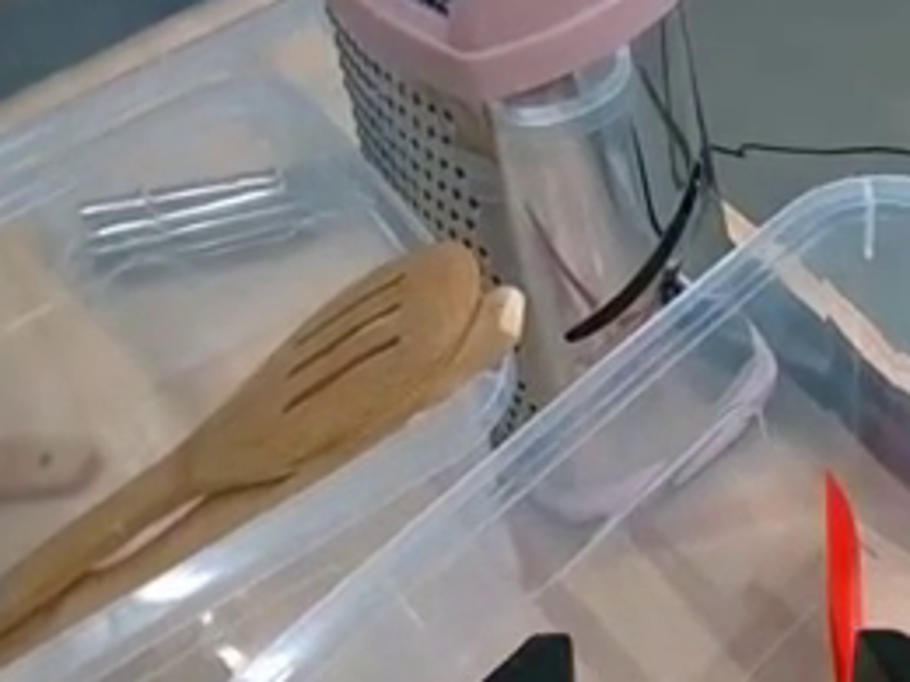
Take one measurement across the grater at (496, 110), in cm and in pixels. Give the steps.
Actual span ~ 10.6 cm
Edges: (365, 150), (687, 54)
Span in pixels = sqrt((687 - 365)**2 + (150 - 54)**2) = 336 px
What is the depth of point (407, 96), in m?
0.32
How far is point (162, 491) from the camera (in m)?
0.36
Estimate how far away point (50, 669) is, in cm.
26.4
